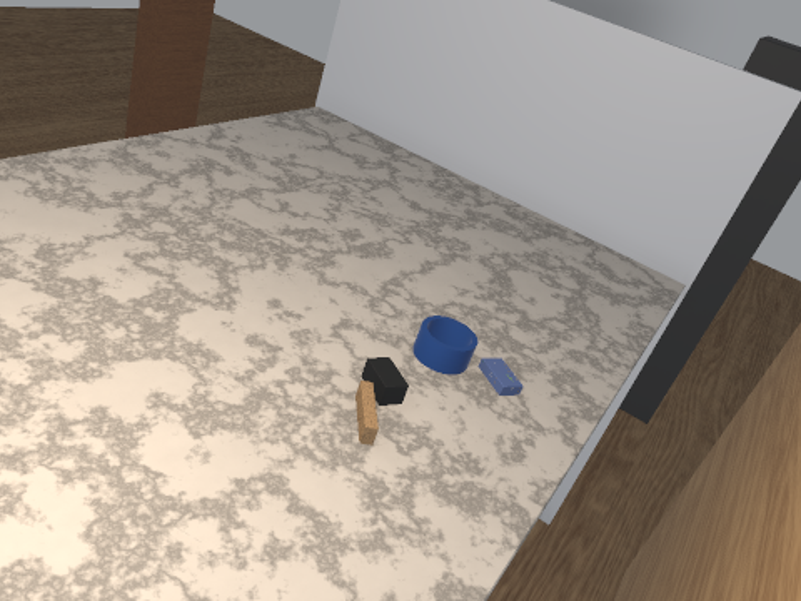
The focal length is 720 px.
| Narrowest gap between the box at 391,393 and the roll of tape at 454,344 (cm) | 8.5 |
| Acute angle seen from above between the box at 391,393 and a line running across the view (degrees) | 63 |
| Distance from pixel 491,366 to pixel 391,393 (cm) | 21.9 |
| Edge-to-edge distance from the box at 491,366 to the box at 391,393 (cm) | 18.0 |
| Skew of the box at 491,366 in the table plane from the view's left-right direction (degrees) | 67 |
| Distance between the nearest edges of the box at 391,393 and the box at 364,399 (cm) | 1.1 |
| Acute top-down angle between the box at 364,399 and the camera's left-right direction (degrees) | 84 |
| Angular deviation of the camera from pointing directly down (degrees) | 61 |
